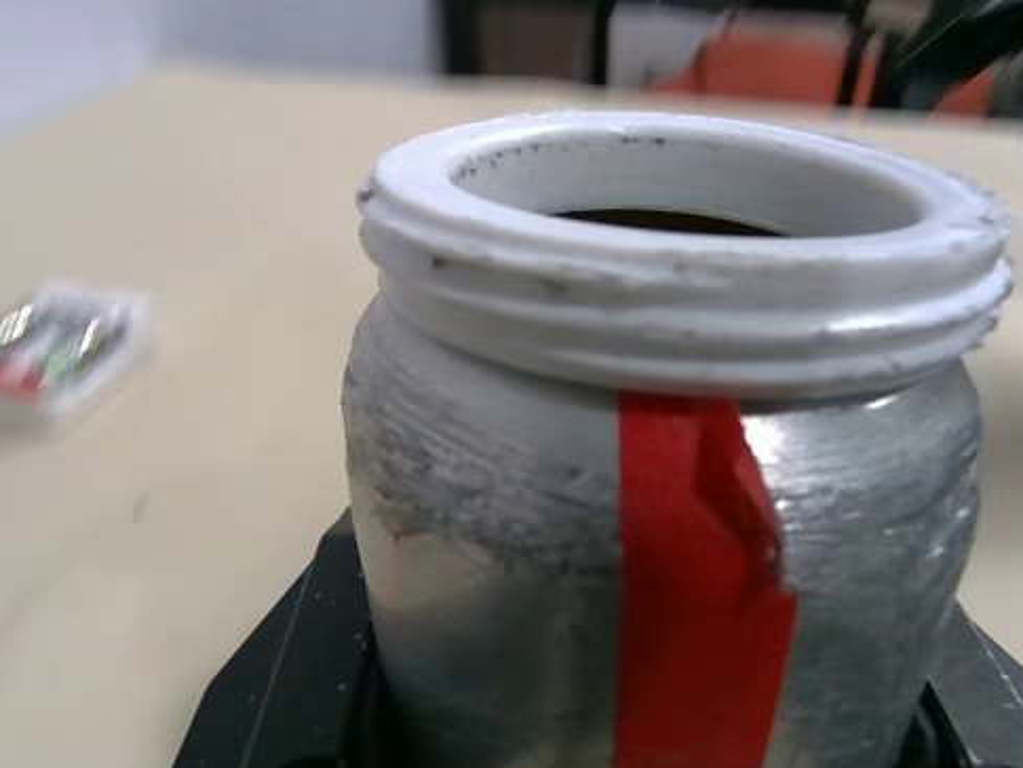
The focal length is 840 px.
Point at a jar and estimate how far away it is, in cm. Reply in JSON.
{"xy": [564, 372], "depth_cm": 5.3}
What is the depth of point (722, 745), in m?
0.055
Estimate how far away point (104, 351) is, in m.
0.370
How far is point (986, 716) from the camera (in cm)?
6.1
